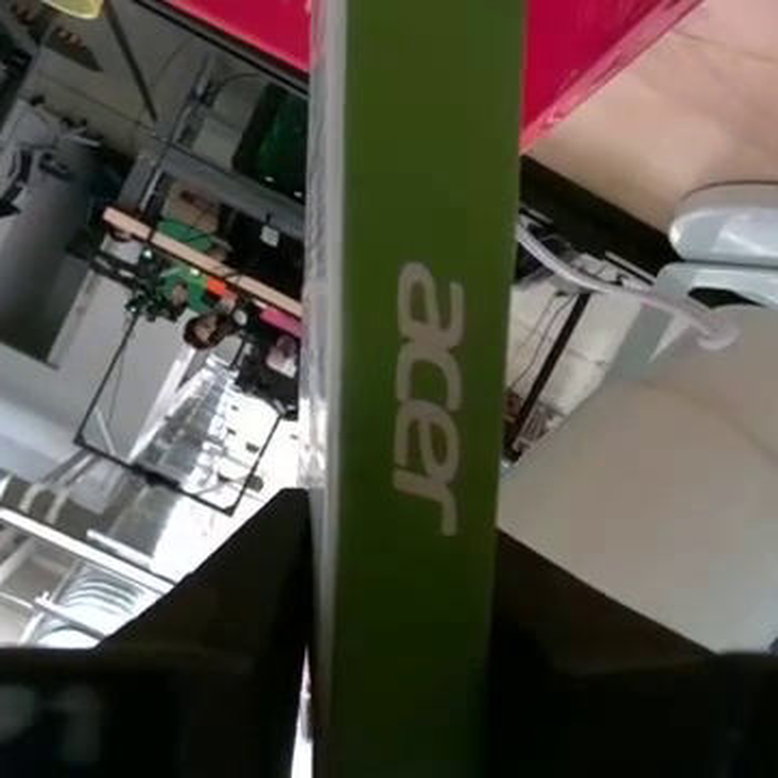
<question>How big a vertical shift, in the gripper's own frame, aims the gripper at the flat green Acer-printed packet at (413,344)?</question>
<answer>up by 38 mm</answer>
